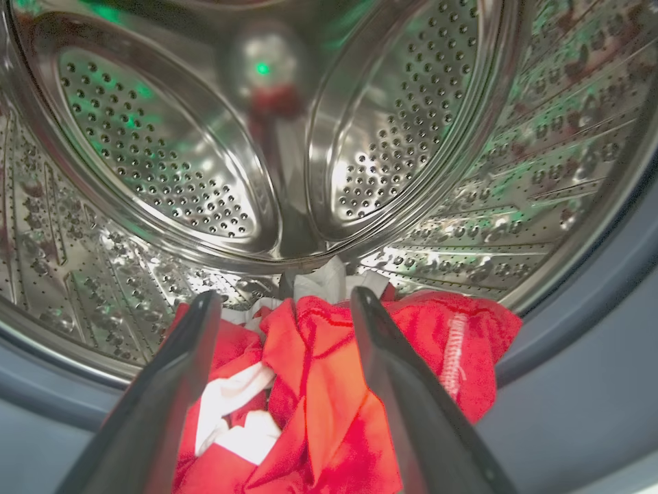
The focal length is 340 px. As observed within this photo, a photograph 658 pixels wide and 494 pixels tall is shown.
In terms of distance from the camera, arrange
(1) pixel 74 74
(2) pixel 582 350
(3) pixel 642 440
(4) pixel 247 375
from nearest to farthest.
(3) pixel 642 440 → (2) pixel 582 350 → (4) pixel 247 375 → (1) pixel 74 74

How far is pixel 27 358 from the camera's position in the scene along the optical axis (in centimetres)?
14.7

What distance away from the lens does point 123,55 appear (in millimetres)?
305

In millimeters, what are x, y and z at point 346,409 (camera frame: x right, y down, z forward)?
(8, 74, 156)

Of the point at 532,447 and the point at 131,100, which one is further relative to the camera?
the point at 131,100

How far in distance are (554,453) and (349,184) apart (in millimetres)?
320

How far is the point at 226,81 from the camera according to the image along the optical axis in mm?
330

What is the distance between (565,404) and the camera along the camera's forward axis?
141mm

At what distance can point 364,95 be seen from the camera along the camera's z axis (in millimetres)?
357

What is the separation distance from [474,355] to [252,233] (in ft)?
1.034

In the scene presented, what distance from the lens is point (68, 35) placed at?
0.901 ft

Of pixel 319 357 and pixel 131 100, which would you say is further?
pixel 131 100

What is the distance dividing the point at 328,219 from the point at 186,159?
184 millimetres

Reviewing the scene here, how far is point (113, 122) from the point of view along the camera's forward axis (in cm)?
33.4

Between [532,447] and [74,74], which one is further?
[74,74]

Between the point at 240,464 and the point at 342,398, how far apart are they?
0.174 ft

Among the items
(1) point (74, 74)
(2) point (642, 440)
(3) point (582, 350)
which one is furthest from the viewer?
(1) point (74, 74)

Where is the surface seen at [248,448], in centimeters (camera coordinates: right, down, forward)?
(-3.6, 9.1, 15.0)

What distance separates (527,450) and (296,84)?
336mm

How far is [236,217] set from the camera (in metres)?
0.411

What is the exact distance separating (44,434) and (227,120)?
1.029 ft

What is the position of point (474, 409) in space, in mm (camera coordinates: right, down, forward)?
(62, 70, 151)

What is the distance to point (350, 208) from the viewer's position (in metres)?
0.421
